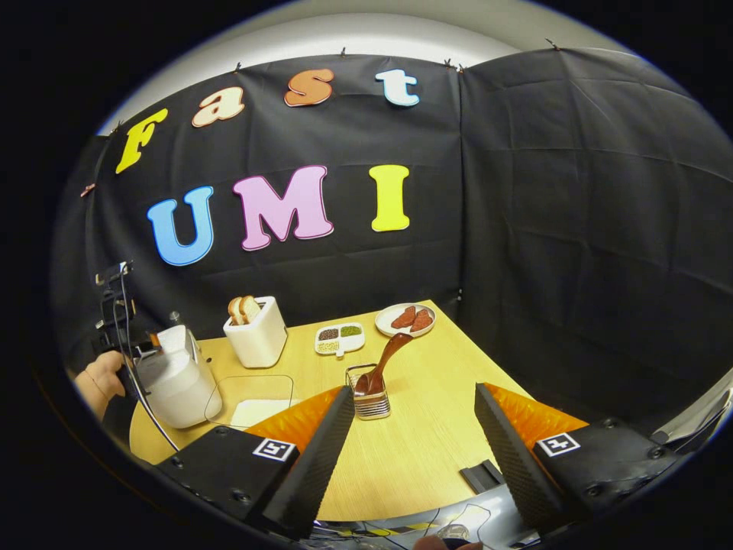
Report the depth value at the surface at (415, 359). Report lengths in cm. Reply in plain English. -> Roughly 60.6 cm.
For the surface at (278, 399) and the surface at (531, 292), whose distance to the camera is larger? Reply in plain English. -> Looks like the surface at (531, 292).
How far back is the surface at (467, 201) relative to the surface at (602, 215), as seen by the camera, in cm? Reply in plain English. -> 53.8 cm farther.
